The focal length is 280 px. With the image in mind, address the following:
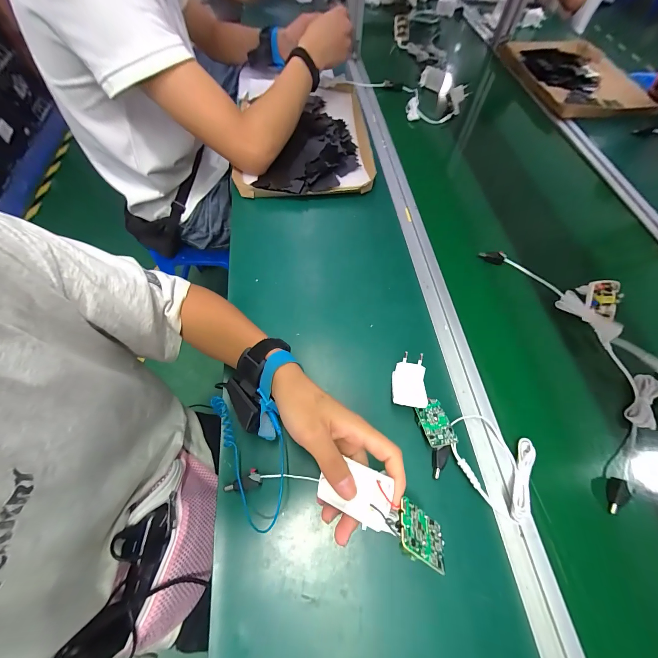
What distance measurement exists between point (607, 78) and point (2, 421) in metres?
1.390

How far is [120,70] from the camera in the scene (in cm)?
42.6

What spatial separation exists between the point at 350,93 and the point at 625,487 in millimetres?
886

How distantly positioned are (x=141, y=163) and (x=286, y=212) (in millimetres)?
344

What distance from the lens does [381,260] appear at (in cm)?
49.2

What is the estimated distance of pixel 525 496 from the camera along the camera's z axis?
29.9 cm

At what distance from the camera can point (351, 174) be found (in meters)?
0.546

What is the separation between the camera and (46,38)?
0.437 meters

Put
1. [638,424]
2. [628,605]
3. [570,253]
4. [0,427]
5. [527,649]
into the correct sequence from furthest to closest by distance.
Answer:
[570,253] > [628,605] > [638,424] > [527,649] > [0,427]

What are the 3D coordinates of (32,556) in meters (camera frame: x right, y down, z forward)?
(-0.212, 0.163, 0.203)

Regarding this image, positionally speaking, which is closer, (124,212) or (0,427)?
(0,427)

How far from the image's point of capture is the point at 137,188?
0.667 metres

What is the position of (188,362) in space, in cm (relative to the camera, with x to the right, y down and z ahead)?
(-54.4, 13.1, 110.2)

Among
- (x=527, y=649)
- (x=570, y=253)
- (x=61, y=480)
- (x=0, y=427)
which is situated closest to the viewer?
(x=0, y=427)

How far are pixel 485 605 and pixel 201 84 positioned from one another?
0.760 metres

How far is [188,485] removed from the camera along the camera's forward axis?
1.349 ft

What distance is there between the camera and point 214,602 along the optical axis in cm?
27.3

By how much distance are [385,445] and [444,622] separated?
19.5 cm

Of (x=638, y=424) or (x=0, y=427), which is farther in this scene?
(x=638, y=424)

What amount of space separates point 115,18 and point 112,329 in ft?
1.460

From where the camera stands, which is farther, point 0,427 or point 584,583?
point 584,583

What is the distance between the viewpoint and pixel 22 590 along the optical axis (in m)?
0.195

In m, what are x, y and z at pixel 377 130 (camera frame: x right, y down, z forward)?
(0.109, -0.451, 0.645)
